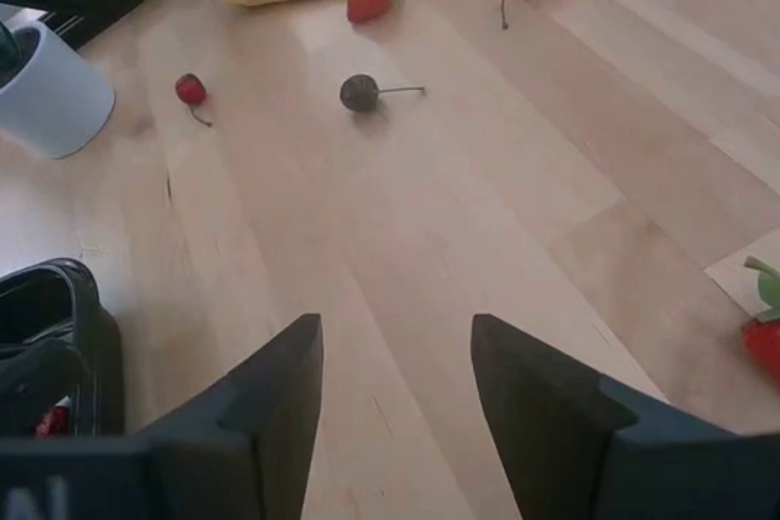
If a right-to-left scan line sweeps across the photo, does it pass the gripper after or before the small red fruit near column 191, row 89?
before

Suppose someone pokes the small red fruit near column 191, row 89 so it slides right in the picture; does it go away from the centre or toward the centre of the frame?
toward the centre

